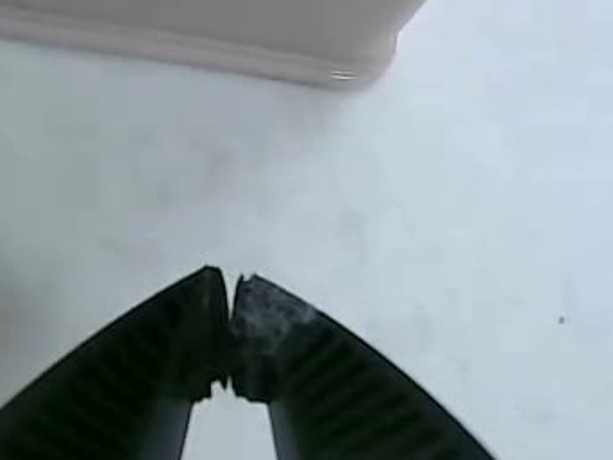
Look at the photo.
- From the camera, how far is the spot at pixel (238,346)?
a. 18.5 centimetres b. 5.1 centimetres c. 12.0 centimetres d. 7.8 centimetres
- c.
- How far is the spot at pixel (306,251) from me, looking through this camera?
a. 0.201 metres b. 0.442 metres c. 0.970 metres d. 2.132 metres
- a.
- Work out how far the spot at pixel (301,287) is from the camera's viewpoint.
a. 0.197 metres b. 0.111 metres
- a.
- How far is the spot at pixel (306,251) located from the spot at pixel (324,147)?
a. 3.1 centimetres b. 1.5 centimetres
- a.
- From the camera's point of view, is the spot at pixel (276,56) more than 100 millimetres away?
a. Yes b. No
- a.
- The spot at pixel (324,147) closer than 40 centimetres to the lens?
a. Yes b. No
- a.
